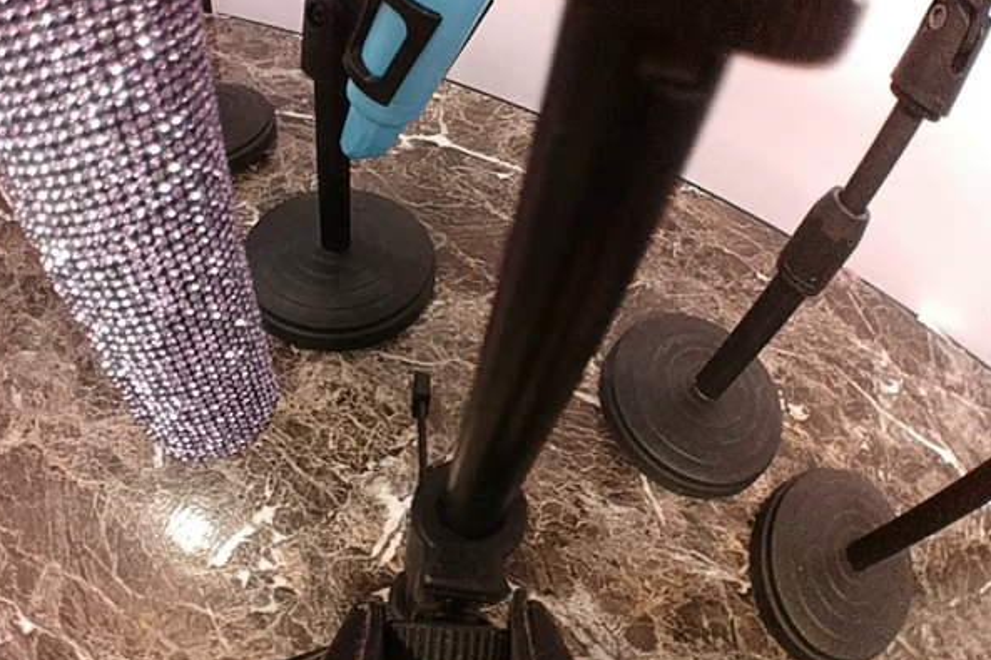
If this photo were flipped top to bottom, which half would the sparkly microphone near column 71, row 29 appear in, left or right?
Left

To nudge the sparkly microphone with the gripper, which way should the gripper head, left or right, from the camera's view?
Left

